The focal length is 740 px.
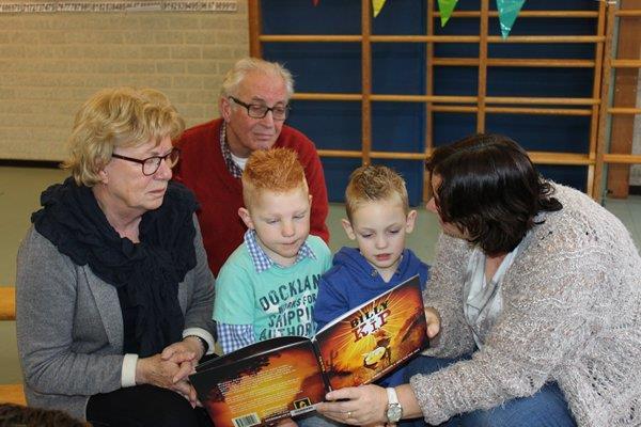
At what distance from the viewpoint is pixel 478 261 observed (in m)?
2.14

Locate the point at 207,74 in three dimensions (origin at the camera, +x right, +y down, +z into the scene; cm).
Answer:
(-94, -116, 619)

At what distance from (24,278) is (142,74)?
186 inches

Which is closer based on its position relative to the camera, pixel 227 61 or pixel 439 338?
pixel 439 338

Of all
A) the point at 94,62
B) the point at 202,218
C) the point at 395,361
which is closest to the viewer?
the point at 395,361

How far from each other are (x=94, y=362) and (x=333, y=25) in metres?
3.89

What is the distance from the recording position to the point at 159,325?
2109 millimetres

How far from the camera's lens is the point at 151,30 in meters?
6.25

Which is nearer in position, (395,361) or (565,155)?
(395,361)

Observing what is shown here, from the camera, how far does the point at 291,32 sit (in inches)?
215

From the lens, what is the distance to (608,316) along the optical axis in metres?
1.80

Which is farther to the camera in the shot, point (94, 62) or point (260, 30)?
point (94, 62)

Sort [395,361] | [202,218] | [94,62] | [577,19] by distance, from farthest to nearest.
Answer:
[94,62] > [577,19] > [202,218] > [395,361]

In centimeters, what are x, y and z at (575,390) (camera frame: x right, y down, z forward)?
(63, 44, 183)

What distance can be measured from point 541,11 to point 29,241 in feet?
13.9

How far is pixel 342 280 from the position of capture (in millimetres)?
2098

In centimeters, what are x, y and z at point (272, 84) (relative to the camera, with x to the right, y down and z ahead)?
(-18, -48, 276)

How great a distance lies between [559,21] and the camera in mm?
5234

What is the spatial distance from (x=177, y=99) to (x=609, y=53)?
11.3 ft

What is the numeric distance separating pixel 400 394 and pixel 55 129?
18.9ft

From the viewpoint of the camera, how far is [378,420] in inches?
74.3

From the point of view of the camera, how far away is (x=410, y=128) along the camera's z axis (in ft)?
17.9

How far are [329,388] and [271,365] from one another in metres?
0.19
